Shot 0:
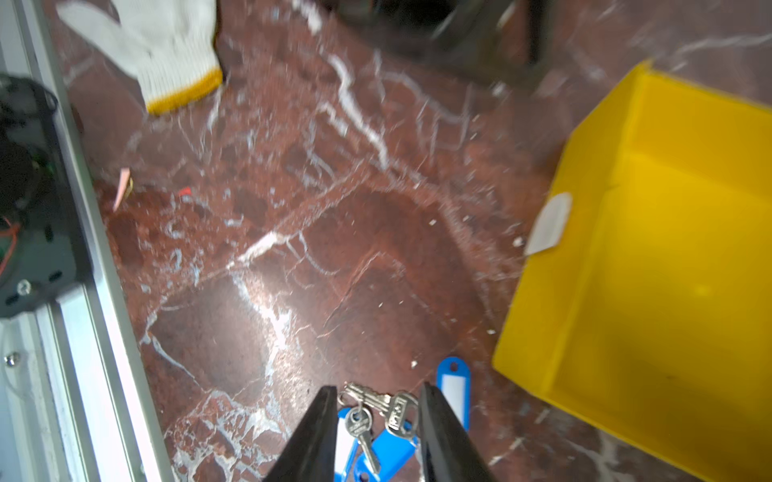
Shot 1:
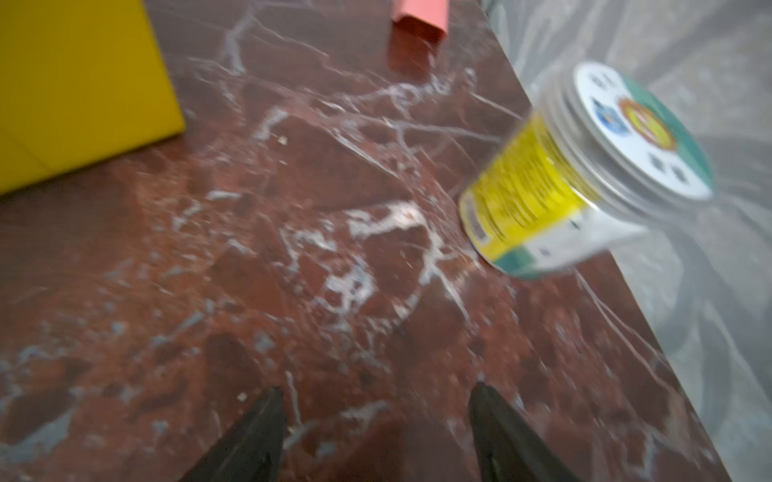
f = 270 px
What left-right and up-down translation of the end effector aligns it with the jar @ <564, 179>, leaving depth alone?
3.3 inches to the right, 2.3 inches up.
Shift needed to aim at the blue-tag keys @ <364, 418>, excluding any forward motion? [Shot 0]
0.4 inches to the left, 3.8 inches down.
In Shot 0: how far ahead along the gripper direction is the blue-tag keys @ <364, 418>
2.1 inches.
